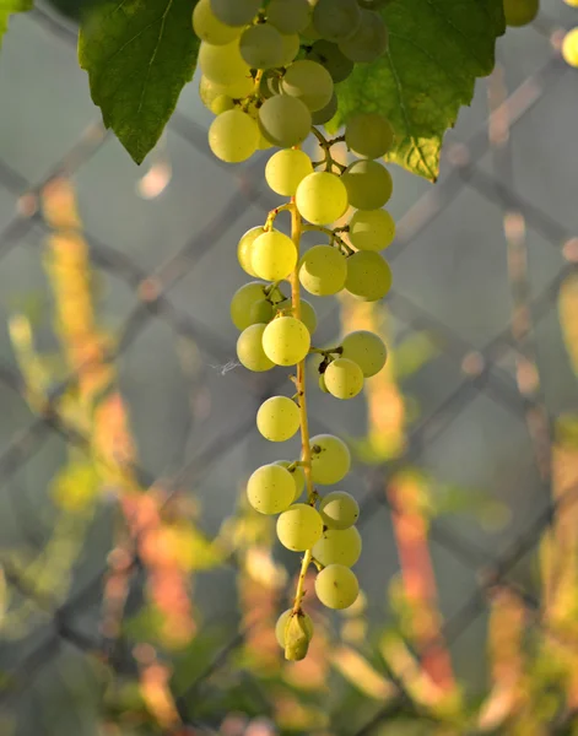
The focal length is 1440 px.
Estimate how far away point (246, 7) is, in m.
0.356
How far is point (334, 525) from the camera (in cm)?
40.7
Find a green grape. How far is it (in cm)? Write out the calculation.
Position in the image: (233, 136)
Edges: (231, 162), (236, 109)
Size in the image = √((236 − 231)² + (162 − 109)²) = 53 px
Real size ≈ 1.4 cm
Distance = focal length × real size ÷ size in the image = 1440 × 1.4 ÷ 53 = 38.0 cm
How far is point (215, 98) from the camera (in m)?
0.404
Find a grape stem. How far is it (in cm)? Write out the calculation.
Position in the image: (301, 404)
Edges: (293, 198), (297, 610)
Size in the image = √((297 − 293)² + (610 − 198)²) = 412 px
Real size ≈ 11.4 cm
Distance = focal length × real size ÷ size in the image = 1440 × 11.4 ÷ 412 = 39.8 cm
